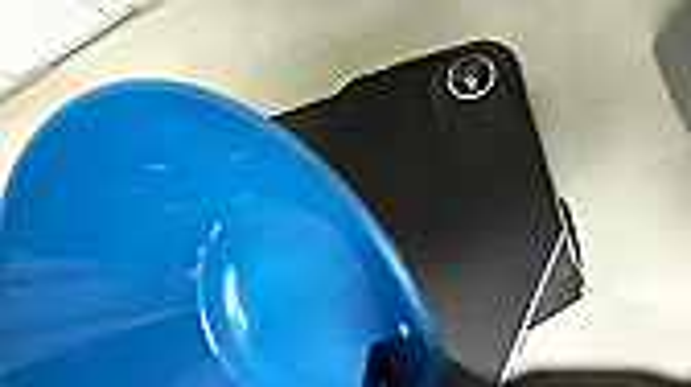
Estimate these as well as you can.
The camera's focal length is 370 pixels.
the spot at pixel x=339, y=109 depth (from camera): 0.503 metres
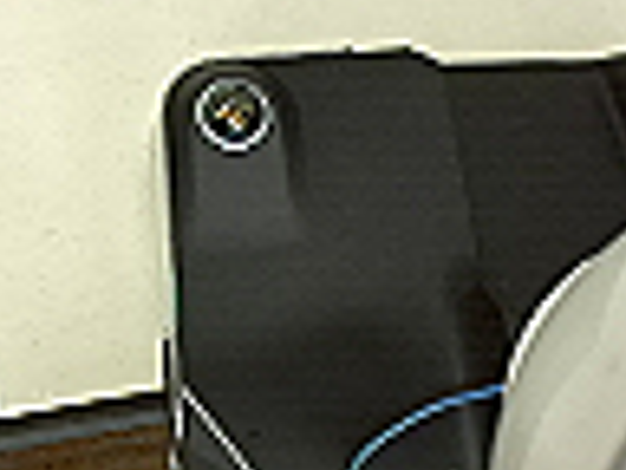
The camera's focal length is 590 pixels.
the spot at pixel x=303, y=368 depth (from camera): 0.414 metres
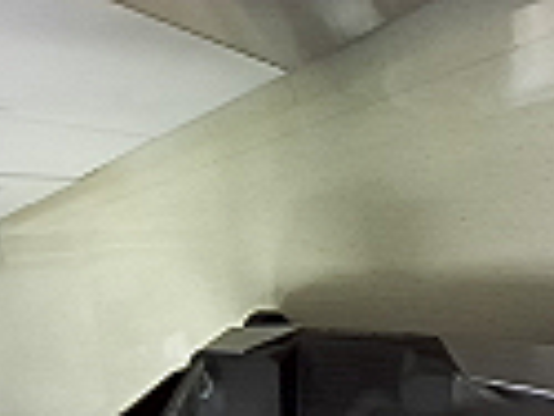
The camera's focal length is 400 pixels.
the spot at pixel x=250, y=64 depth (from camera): 0.827 metres
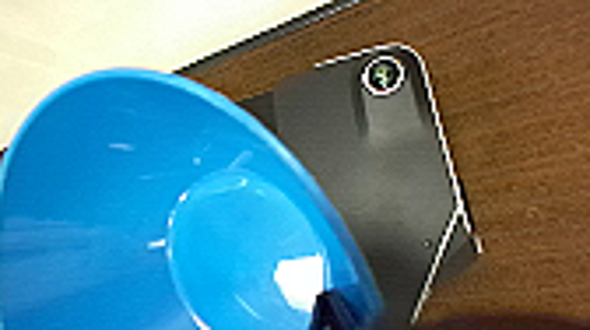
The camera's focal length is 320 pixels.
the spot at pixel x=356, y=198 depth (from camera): 0.437 metres
